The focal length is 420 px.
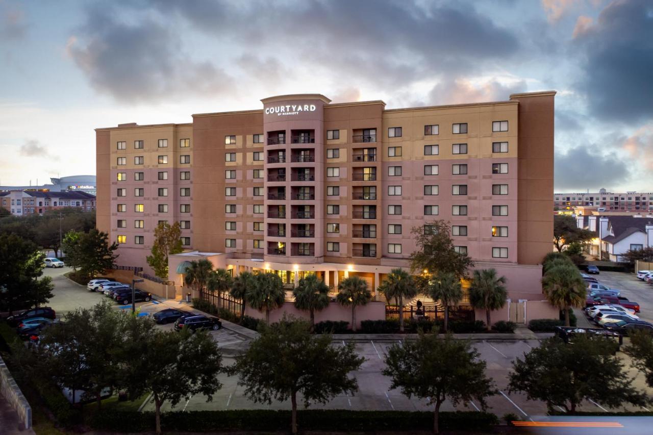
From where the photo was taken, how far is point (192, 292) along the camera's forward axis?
49.5m

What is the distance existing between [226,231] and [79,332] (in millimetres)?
36573

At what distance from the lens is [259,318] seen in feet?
130

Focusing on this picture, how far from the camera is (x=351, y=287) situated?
123ft

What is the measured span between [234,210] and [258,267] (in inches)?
366

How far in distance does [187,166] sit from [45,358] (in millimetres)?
42464

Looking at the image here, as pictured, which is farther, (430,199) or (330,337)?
(430,199)

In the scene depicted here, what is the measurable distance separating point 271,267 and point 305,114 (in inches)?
776

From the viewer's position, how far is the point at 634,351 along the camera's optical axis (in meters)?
22.9

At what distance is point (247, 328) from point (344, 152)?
24.8m

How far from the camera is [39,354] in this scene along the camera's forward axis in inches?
854

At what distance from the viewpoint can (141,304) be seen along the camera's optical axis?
48.3m

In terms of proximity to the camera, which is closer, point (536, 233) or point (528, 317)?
point (528, 317)

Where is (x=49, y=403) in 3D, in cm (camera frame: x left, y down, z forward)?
(1526, 1025, 2305)

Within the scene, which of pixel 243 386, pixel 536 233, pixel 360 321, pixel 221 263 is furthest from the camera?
pixel 221 263

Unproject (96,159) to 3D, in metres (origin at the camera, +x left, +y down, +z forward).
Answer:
(35.91, -9.09, 65.44)

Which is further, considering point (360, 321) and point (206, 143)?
point (206, 143)

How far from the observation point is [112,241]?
64438 millimetres

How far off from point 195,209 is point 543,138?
4547 cm

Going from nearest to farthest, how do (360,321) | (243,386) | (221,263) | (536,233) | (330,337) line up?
(330,337) → (243,386) → (360,321) → (536,233) → (221,263)

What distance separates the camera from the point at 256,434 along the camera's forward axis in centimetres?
2095

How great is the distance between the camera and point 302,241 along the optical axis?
52.3 metres

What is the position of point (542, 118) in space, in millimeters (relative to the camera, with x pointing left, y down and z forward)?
(-23882, -11023, 46406)
